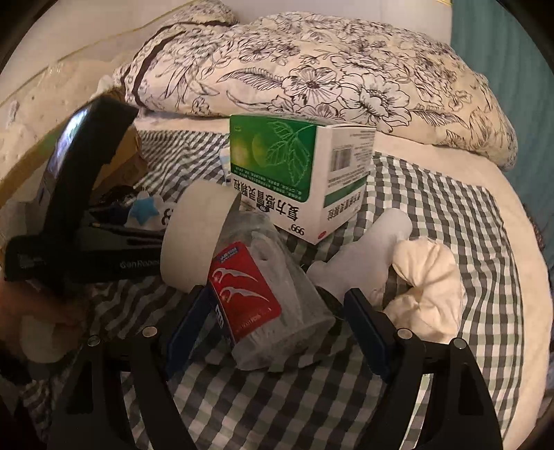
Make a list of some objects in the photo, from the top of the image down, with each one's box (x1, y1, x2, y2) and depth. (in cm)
green and white box: [230, 115, 375, 244], 11.9 cm
cream fabric scrunchie: [384, 238, 466, 344], 8.9 cm

